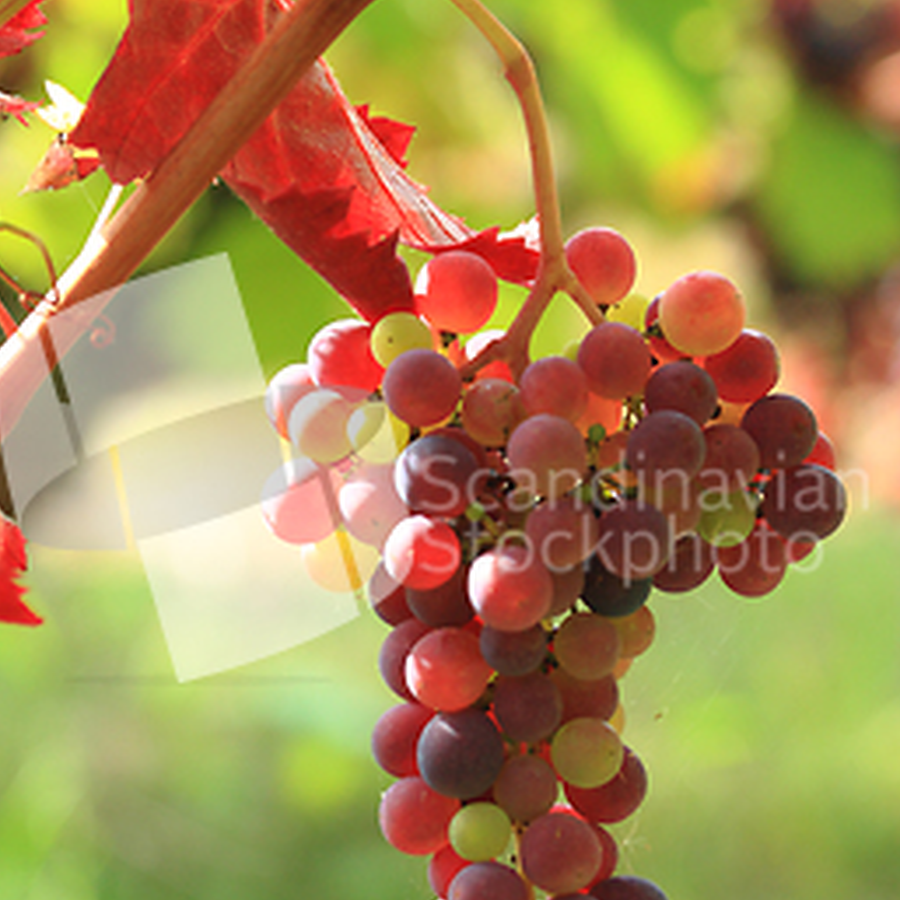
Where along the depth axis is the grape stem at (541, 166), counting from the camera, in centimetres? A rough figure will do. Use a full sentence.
Seen from the camera, the grape stem at (541, 166) lies at a depth of 35 cm.
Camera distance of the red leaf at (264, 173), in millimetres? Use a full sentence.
The camera sees the red leaf at (264, 173) at a depth of 379 mm.
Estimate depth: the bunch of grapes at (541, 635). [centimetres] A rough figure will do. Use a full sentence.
From the viewpoint of this photo, the bunch of grapes at (541, 635) is 36 cm away.
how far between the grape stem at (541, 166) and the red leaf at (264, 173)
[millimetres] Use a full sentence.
Measured point to point, the grape stem at (541, 166) and the red leaf at (264, 173) are 56 mm apart.
